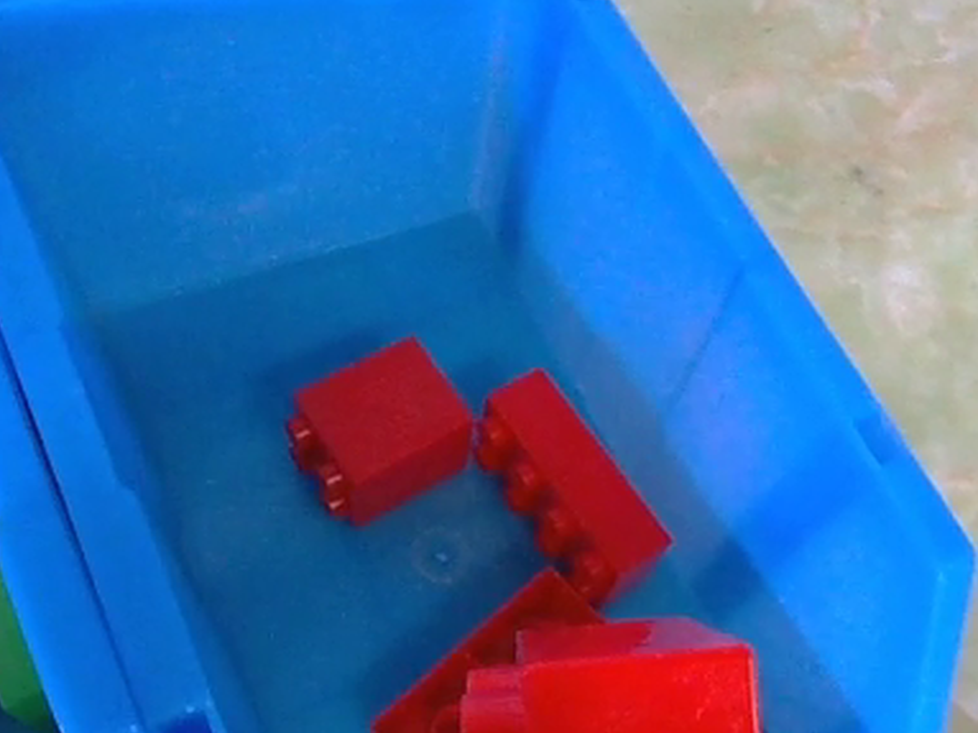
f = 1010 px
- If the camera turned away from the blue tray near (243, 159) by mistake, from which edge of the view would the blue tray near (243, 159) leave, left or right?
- left
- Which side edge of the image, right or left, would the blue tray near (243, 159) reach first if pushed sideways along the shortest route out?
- left
